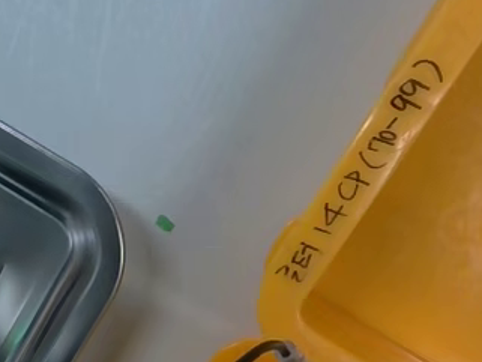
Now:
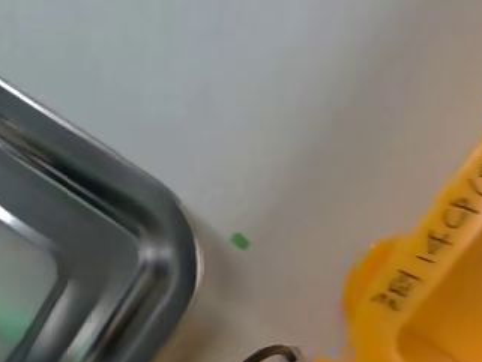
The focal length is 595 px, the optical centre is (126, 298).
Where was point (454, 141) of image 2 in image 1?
[362, 120]
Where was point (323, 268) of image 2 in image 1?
[246, 246]
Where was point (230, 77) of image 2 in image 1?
[148, 64]
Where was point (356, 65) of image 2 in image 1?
[266, 49]
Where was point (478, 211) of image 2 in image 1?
[369, 182]
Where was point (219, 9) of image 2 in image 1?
out of view
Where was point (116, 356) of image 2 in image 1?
[50, 341]
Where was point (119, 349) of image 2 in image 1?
[53, 333]
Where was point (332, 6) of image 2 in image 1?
out of view
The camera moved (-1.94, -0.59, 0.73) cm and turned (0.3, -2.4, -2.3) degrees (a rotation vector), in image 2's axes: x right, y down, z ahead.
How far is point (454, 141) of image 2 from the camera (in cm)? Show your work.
In image 1: (362, 120)
Lens distortion: small
With the camera's turn undone = (362, 120) rotated by (-0.3, 2.4, 2.3) degrees = (398, 130)
Parallax in x = 398 − 454 = -56 px
Pixels from centre = 398 − 126 = 272 px
Depth = (focal length × move right − pixels from centre × move ahead) ÷ parallax = (595 × (-1.94) − 272 × 0.73) ÷ (-56) = (-1154.3 − 198.56) ÷ (-56) = -1352.86 ÷ (-56) = 24.2 cm
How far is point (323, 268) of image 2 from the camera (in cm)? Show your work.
In image 1: (246, 246)
Lens distortion: small
With the camera's turn undone = (246, 246) rotated by (-0.3, 2.4, 2.3) degrees = (274, 254)
Parallax in x = 274 − 323 = -49 px
Pixels from centre = 274 − 126 = 148 px
Depth = (focal length × move right − pixels from centre × move ahead) ÷ parallax = (595 × (-1.94) − 148 × 0.73) ÷ (-49) = (-1154.3 − 108.04) ÷ (-49) = -1262.34 ÷ (-49) = 25.8 cm
